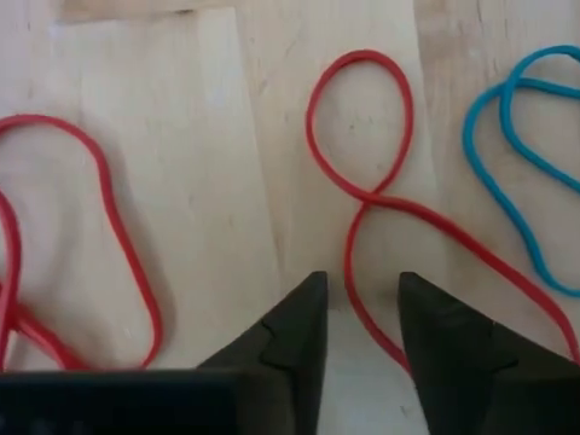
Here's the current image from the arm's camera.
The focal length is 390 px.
Q: Is point x=554, y=19 in excess of 7.9 inches from the lens? Reply YES or NO.
A: NO
Q: What distance separates point x=324, y=128 from the camera? A rough figure will do.
A: About 4 inches
Q: What's the straight distance from point x=370, y=220 over to point x=554, y=19? A rough figure will do.
A: About 3 inches
Q: How far back from the lens is point x=303, y=334? A rough figure will do.
A: About 3 inches
